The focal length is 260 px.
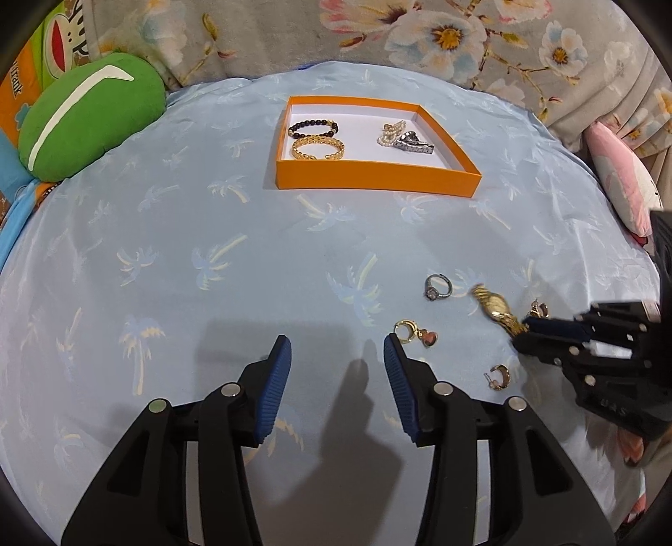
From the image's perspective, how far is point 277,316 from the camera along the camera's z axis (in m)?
0.156

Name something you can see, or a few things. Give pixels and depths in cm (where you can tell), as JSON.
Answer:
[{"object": "silver ring", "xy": [438, 287]}, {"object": "pale blue palm-print cloth", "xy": [252, 260], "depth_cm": 18.0}, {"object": "gold watch", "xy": [496, 306], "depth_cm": 16.6}, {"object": "gold bracelet", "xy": [318, 148]}, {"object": "silver watch", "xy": [414, 142], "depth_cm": 29.4}, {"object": "dark bead bracelet", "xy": [313, 127]}]

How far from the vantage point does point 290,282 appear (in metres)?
0.172

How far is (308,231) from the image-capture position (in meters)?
0.201

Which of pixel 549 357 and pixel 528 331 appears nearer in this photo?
pixel 549 357

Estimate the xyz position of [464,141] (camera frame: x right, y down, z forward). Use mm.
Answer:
(205, -210, 338)

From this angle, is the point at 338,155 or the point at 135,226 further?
the point at 338,155

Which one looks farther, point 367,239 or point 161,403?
point 367,239

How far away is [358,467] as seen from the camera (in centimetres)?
10.7

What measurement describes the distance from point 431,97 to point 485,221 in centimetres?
31.6

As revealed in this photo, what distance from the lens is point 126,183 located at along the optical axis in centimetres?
23.3

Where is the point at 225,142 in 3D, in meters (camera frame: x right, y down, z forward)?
(-0.146, -0.173, 0.289)

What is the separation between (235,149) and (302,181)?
0.420ft

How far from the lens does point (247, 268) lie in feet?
0.574

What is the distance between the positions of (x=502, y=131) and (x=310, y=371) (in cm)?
52.7

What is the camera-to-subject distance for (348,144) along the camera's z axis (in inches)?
11.49

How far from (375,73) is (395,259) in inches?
16.93

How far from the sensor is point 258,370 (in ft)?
0.296
